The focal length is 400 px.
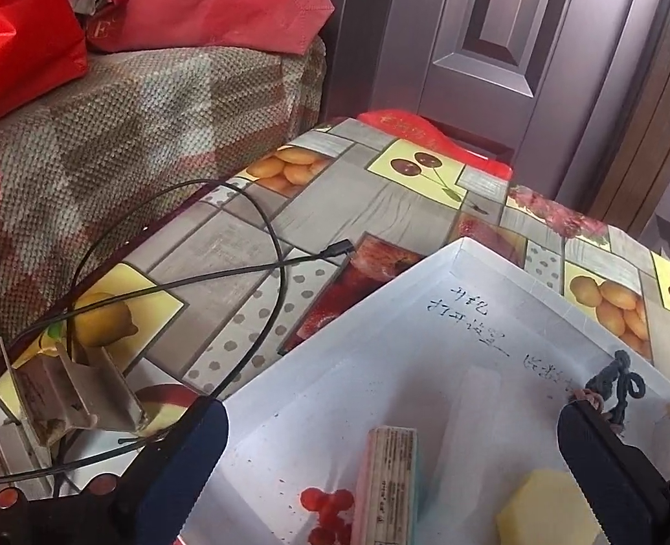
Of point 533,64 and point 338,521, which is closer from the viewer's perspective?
point 338,521

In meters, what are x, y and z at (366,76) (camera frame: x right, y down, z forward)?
(0.053, -0.406, 0.757)

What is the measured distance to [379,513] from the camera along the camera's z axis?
0.490ft

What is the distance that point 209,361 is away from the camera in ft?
0.86

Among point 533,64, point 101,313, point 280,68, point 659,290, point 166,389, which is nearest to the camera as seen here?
point 166,389

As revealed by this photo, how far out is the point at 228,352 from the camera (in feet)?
0.89

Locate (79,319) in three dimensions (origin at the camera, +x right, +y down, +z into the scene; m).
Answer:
(-0.197, 0.032, 0.259)

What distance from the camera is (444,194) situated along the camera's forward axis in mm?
458

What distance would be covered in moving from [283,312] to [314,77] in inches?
17.22

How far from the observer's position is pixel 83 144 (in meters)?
0.33

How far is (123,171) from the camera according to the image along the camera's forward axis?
39.0cm

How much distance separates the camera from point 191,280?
0.31 m

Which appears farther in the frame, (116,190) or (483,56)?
(483,56)

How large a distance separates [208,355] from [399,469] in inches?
6.23

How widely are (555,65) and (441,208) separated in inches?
17.53

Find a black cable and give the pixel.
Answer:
(280,260)

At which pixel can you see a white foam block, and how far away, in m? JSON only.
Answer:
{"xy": [472, 422], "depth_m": 0.241}

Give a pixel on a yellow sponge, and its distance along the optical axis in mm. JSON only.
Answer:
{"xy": [547, 522], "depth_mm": 167}

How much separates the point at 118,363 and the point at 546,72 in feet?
2.55

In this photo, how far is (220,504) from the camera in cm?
18.8

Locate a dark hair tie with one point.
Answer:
(615, 389)
